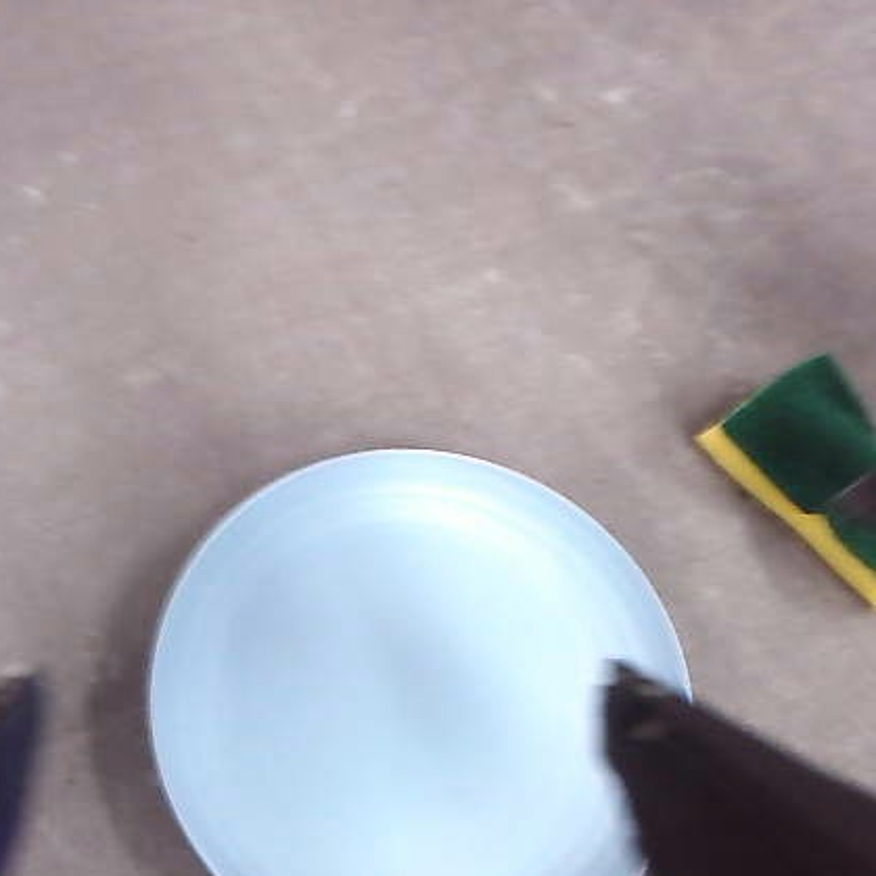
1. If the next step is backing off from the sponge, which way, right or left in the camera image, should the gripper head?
left
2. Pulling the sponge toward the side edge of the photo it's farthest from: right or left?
left
